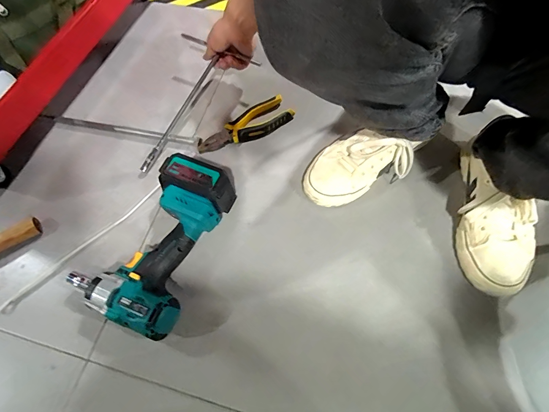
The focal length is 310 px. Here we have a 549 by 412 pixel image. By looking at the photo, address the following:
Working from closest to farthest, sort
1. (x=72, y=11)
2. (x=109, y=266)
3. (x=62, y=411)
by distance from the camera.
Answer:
(x=62, y=411)
(x=109, y=266)
(x=72, y=11)

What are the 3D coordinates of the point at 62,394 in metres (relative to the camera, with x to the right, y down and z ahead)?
(-0.271, 0.241, 0.401)

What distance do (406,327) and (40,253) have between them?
1.816 feet

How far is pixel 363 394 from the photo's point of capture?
404 millimetres

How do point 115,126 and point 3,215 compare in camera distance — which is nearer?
point 3,215

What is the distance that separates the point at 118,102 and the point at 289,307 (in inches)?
20.72

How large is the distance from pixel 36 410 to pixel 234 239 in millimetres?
325

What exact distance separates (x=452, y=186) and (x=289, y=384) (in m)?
0.394

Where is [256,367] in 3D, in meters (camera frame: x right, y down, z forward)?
(-0.024, 0.214, 0.416)

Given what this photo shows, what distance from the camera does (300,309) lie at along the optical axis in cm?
45.2

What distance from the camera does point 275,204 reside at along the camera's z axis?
1.720 ft

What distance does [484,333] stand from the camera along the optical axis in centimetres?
42.4

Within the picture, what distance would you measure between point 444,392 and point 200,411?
12.08 inches

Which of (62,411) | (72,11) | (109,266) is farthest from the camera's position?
(72,11)

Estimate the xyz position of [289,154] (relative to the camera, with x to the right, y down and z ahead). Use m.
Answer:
(0.026, -0.092, 0.566)

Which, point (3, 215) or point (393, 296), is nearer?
point (393, 296)

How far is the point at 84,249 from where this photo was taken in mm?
488

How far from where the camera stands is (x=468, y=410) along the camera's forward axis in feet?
1.266

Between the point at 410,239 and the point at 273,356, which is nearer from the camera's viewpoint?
the point at 273,356

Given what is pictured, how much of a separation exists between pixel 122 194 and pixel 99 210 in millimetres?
44

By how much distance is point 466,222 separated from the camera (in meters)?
0.450

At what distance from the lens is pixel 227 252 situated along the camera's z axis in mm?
493

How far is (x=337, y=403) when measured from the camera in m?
0.401
